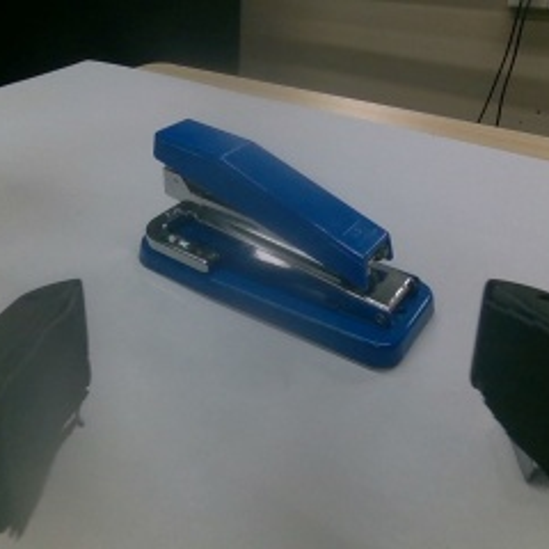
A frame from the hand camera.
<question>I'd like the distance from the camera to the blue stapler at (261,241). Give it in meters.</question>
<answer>0.211 meters</answer>
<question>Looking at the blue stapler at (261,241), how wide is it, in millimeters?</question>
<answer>59 millimeters</answer>
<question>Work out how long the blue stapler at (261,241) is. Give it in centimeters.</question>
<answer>13.0 centimeters</answer>
